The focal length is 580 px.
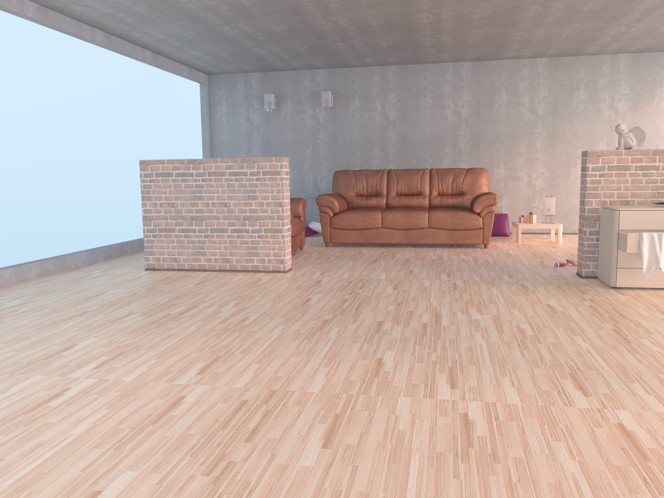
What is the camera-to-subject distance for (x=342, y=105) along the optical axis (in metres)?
8.63

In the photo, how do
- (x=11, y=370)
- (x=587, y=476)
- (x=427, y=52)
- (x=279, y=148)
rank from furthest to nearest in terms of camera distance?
(x=279, y=148), (x=427, y=52), (x=11, y=370), (x=587, y=476)

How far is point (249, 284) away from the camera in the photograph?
15.5 feet

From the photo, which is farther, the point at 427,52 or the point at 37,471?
the point at 427,52

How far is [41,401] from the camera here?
2.31 m

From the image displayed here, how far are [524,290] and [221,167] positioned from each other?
2856mm

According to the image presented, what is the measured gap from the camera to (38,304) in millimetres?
4115

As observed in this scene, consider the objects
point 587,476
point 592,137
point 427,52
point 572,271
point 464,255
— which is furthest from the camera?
point 592,137

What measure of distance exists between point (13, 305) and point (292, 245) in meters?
2.93

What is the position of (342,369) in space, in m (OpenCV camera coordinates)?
(0.05, 0.55, 2.64)

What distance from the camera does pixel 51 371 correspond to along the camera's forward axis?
2.67 m

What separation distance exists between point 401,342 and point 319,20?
13.4ft

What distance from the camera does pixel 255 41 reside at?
6.78m

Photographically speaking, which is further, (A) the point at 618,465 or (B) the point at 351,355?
(B) the point at 351,355

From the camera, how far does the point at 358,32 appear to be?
645cm

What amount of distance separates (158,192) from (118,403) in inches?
136

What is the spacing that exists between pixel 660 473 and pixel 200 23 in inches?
225

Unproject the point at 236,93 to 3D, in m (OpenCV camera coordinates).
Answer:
(-1.48, -2.42, 8.92)

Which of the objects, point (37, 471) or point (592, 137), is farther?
point (592, 137)

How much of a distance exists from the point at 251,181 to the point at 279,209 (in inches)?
14.4

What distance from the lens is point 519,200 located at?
832cm

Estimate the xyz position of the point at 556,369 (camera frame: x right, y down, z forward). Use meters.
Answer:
(1.01, 0.54, 2.59)

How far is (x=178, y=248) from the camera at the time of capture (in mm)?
5477
